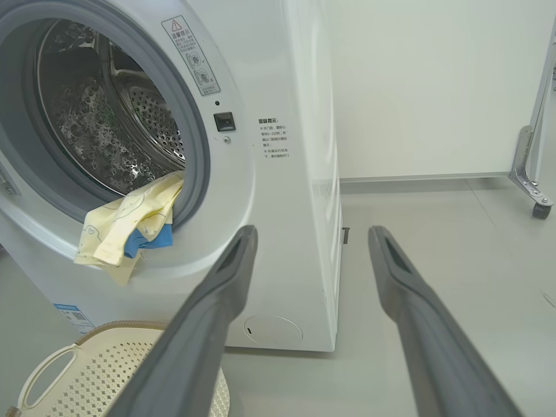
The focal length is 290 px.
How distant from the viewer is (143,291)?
503 mm

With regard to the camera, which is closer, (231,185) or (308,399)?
(231,185)

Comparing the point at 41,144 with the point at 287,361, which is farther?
the point at 287,361

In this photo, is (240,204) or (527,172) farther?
(527,172)

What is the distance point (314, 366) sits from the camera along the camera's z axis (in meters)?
0.52

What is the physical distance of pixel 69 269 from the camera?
20.16 inches

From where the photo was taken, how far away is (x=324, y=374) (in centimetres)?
50.5

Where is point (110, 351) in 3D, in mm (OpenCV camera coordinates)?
(-310, 264, 524)

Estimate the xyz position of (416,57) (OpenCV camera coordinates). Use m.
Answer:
(0.382, -0.420, 0.782)

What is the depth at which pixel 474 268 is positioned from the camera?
0.65m

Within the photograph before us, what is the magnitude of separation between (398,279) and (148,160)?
781mm

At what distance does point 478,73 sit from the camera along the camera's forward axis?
2.514 feet

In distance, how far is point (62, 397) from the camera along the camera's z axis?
1.470ft

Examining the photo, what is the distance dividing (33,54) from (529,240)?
3.542 feet

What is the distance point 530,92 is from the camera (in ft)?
2.49

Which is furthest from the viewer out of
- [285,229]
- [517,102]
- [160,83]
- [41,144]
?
[517,102]

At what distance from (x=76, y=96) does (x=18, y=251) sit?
1.069 ft

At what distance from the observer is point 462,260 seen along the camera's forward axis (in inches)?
26.75

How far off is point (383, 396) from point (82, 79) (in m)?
0.86

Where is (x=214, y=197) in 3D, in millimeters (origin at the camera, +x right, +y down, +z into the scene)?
(-86, -15, 397)

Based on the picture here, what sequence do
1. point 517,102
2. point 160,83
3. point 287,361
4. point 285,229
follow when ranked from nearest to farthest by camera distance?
point 160,83 < point 285,229 < point 287,361 < point 517,102

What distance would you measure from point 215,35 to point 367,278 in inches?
23.87

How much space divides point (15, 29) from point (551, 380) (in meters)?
0.90
